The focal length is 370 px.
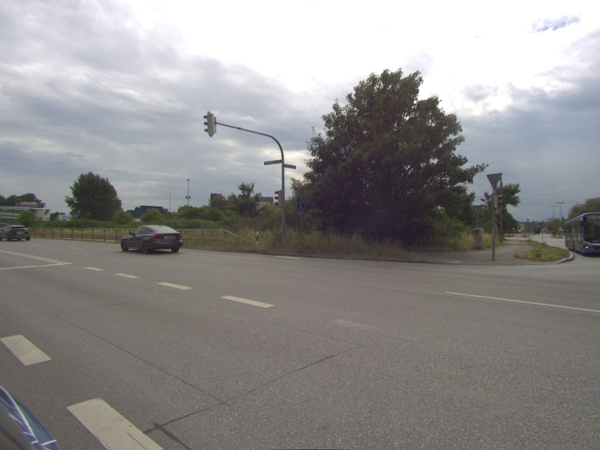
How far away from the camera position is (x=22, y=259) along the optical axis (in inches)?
731

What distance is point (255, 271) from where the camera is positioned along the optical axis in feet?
39.8

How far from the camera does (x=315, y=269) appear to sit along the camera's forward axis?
12420 mm

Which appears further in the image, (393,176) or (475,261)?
(393,176)

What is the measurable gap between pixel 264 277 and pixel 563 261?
1593 centimetres

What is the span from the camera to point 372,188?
21159 millimetres

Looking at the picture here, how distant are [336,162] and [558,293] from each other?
649 inches

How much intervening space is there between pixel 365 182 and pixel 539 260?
32.7 feet

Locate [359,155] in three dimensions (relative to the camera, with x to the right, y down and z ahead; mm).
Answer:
(3066, -3416, 18922)

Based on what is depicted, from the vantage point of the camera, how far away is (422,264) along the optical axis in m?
15.0

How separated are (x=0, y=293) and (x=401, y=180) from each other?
16674mm

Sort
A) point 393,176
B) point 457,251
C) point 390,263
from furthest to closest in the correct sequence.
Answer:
point 457,251 → point 393,176 → point 390,263

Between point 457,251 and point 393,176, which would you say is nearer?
point 393,176

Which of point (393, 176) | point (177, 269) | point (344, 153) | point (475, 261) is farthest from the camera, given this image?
point (344, 153)

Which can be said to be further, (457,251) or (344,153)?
(344,153)

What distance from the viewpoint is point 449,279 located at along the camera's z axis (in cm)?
995

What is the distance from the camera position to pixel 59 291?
8.83 m

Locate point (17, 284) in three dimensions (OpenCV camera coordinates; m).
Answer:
(-7.44, 1.53, 10.21)

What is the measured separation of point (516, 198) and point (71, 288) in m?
54.4

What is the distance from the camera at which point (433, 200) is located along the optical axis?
58.5 feet

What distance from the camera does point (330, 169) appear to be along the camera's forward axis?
20119 mm

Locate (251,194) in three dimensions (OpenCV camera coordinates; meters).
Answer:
(-7.62, -4.68, 60.18)

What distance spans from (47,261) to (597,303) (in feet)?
65.0
